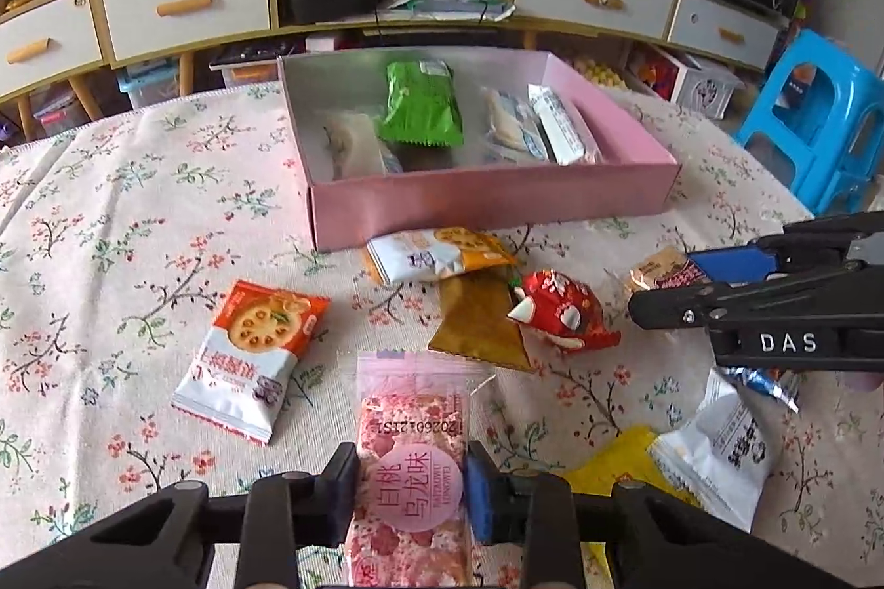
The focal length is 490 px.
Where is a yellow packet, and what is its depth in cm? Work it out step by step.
Position in the image: (425, 254)
Opposite edges: (366, 261), (504, 247)
Size in pixels = √((504 - 366)² + (261 - 247)²) = 139 px
Actual size ≈ 7.4 cm
Depth = focal length × actual size / size in pixels = 490 × 7.4 / 139 = 26.1 cm
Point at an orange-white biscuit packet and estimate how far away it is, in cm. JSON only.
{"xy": [247, 357], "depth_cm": 20.9}
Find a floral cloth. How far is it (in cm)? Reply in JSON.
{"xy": [79, 275], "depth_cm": 24.8}
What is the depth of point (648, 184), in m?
0.292
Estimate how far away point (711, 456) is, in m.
0.181
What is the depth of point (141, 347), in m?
0.221
